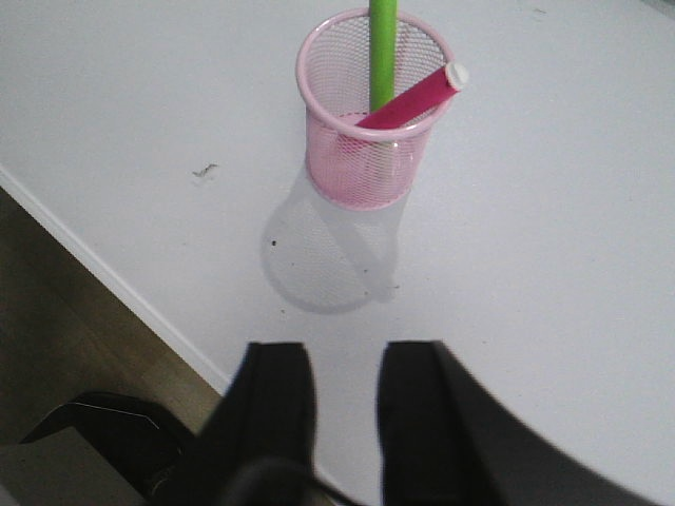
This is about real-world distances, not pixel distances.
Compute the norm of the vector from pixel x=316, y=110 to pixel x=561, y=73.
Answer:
24.6 cm
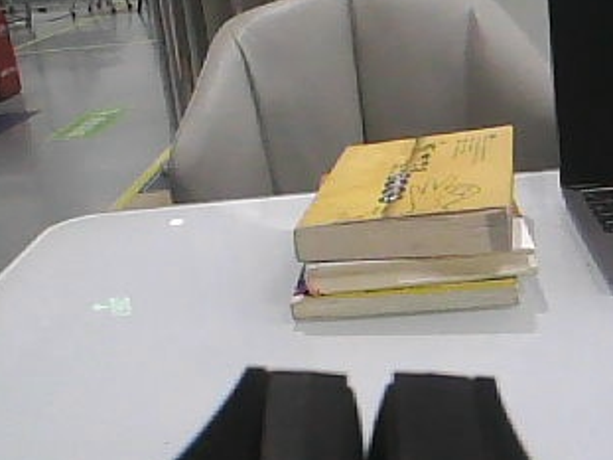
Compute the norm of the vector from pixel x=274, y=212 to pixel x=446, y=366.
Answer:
35.7 cm
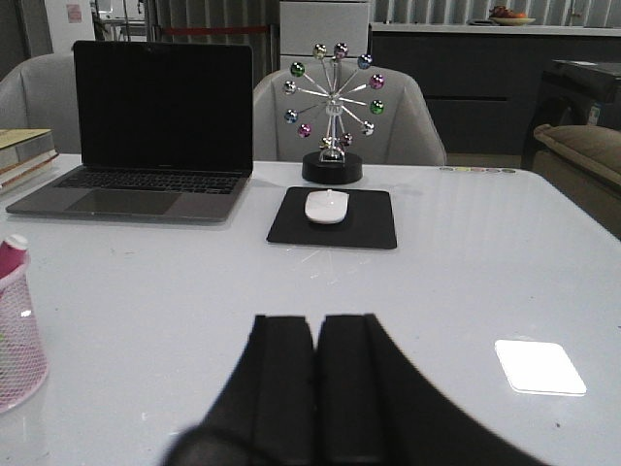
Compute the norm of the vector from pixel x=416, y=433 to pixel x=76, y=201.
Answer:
70.6 cm
